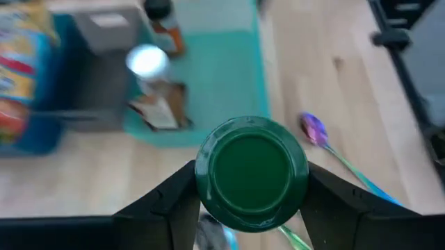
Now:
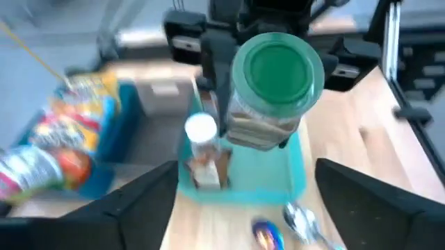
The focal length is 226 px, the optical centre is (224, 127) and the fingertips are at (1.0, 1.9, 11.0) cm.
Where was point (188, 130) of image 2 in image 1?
[133, 63]
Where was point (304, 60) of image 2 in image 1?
out of view
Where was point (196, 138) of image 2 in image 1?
[142, 73]
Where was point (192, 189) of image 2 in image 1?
[149, 132]
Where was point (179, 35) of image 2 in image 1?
out of view
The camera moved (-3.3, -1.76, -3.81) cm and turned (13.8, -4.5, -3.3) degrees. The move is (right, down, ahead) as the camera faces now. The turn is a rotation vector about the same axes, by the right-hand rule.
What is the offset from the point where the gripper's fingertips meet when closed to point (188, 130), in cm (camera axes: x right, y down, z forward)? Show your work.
In image 1: (133, 63)
Lens distortion: small
Corrected for the turn = (133, 63) rotated by (-13.8, 4.5, 3.3) degrees = (158, 116)
Parallax in x = 158 - 188 = -30 px
Pixels from centre = 158 - 224 = -66 px
Depth = (focal length * move right - pixels from centre * move ahead) / parallax = (226 * (-3.3) - (-66) * (-3.81)) / (-30) = (-745.8 - 251.46) / (-30) = -997.26 / (-30) = 33.2 cm
Right of the camera = (x - centre x) * depth / focal length = (188 - 224) * 33.2 / 226 = -5.3 cm
Down from the camera = (y - centre y) * depth / focal length = (130 - 127) * 33.2 / 226 = 0.4 cm
Offset = (right, down, depth) - fingertips = (-5.3, 0.4, 33.2) - (1.0, 1.9, 11.0) = (-6.3, -1.5, 22.2) cm
Between the fingers? no
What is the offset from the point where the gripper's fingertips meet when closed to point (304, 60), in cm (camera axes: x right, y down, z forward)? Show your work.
In image 1: out of view, so can't triangulate
Estimated depth: about 10.4 cm
Right of the camera = (x - centre x) * depth / focal length = (304 - 224) * 10.4 / 226 = 3.7 cm
Down from the camera = (y - centre y) * depth / focal length = (60 - 127) * 10.4 / 226 = -3.1 cm
Offset = (right, down, depth) - fingertips = (3.7, -3.1, 10.4) - (1.0, 1.9, 11.0) = (2.7, -5.0, -0.6) cm
Between the fingers? no
